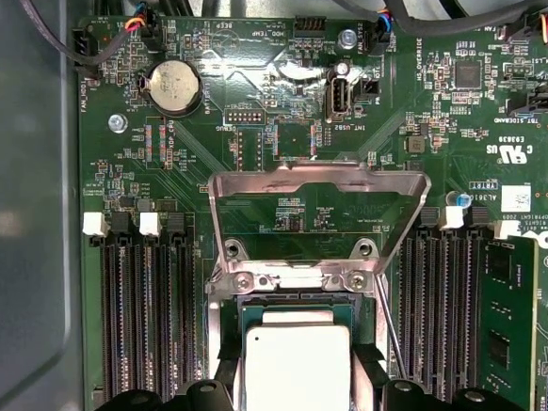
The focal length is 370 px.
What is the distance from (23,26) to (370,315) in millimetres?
167

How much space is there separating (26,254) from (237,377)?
8.2 cm

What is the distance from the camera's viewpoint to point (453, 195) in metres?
0.16

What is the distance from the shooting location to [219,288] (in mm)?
153

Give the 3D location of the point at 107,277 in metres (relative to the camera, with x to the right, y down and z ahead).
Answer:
(-0.068, 0.030, 0.151)

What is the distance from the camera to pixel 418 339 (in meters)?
0.16

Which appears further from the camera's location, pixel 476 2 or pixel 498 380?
pixel 476 2

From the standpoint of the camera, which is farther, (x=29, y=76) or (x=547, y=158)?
(x=547, y=158)

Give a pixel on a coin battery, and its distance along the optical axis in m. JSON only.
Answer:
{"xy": [173, 85], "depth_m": 0.148}

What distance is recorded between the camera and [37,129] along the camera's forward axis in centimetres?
13.1

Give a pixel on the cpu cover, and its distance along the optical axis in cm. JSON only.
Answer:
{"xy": [318, 177], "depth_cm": 15.6}

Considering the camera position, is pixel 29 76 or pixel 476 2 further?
pixel 476 2

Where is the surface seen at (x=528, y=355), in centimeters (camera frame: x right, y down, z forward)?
(8.9, 5.3, 12.8)

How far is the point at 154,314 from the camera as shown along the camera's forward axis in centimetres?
15.3

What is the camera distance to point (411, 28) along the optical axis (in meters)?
0.14

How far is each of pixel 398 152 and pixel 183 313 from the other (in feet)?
0.37

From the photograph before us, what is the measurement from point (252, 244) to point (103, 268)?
6.1 centimetres

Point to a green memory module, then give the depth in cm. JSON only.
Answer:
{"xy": [510, 320], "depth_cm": 13.6}

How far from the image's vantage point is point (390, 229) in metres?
0.16

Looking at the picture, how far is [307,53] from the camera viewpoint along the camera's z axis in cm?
15.6
